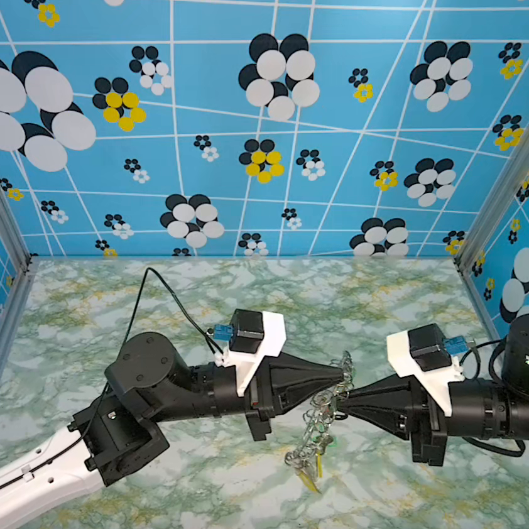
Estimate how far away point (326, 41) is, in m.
0.852
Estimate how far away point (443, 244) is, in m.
1.223
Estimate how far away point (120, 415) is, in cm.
49.0
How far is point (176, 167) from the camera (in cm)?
106.1
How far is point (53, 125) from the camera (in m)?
0.980
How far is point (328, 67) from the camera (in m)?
0.890
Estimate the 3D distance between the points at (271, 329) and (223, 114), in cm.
68.8
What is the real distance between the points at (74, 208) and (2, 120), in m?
0.249
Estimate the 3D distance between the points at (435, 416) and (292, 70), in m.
0.716
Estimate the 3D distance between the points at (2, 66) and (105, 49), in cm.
20.3
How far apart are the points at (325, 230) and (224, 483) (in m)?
0.673
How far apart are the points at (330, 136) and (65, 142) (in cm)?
57.3
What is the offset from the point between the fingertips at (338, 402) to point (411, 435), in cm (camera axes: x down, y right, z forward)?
3.1, 7.1, -1.8
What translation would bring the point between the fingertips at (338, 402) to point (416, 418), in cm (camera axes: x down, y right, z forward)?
0.5, 6.3, -4.9
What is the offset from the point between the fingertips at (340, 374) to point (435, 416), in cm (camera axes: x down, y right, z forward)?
3.4, 7.8, -4.1
